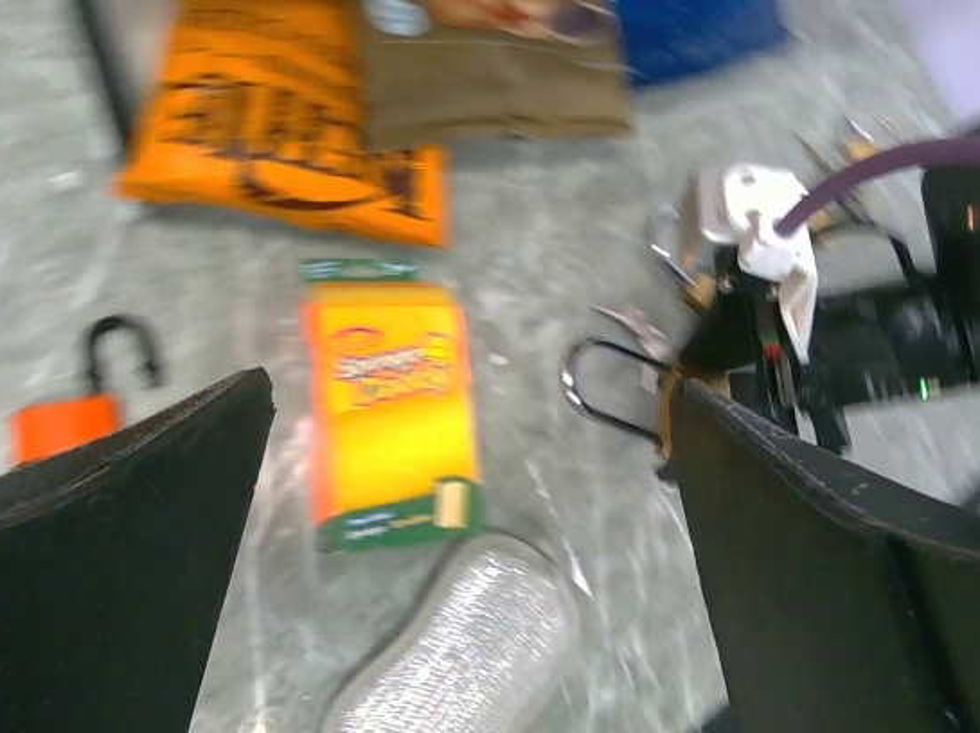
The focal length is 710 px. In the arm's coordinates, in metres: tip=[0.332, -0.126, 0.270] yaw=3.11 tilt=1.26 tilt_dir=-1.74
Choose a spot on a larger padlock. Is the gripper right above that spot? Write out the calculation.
Larger padlock: pixel (51, 428)
Going straight down, the gripper lands at: (310, 481)
Gap right in the image ≈ -0.116 m
Gap up in the image ≈ 0.018 m
Image right, in the arm's axes = (cos(yaw), sin(yaw)) = (cos(3.11), sin(3.11)) = (-1.000, 0.032)
Image up, in the arm's axes = (-sin(yaw), cos(yaw)) = (-0.032, -1.000)
Move = gap right · image right + gap up · image up = -0.116 · (-1.000, 0.032) + 0.018 · (-0.032, -1.000) = (0.115, -0.022) m
New position = tip + move = (0.332, -0.126) + (0.115, -0.022) = (0.447, -0.148) m
Distance to move = √(0.115² + (-0.022)²) = 0.117 m
Lined up (within 0.02 m)? 0.117 ≥ 0.02, so no
